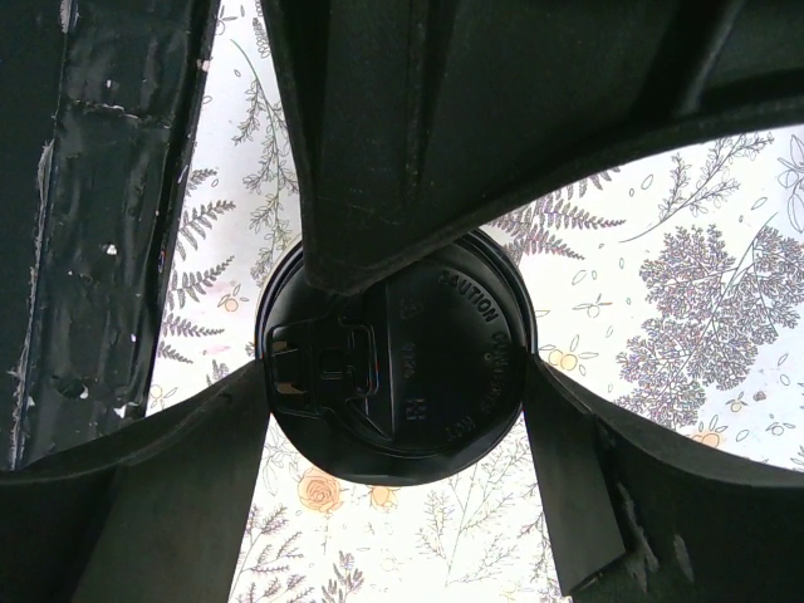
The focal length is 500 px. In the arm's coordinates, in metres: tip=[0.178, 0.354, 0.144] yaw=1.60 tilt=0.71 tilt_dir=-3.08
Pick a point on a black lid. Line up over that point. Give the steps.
Black lid: pixel (397, 377)
Spot straight below the gripper: (397, 370)
Error right in the picture: about 0.000 m
Error up in the picture: about -0.001 m
Picture right, in the arm's axes = (cos(yaw), sin(yaw)) = (cos(1.60), sin(1.60)) = (-0.029, 1.000)
Picture up, in the arm's axes = (-sin(yaw), cos(yaw)) = (-1.000, -0.029)
Move = error right * picture right + error up * picture up = 0.000 * (-0.029, 1.000) + (-0.001) * (-1.000, -0.029) = (0.001, 0.000) m
New position = tip + move = (0.178, 0.354) + (0.001, 0.000) = (0.179, 0.354) m
Length of the move = sqrt(0.001^2 + 0.000^2) = 0.001 m
Lined up before the move (within 0.02 m)? 0.001 < 0.02, so yes
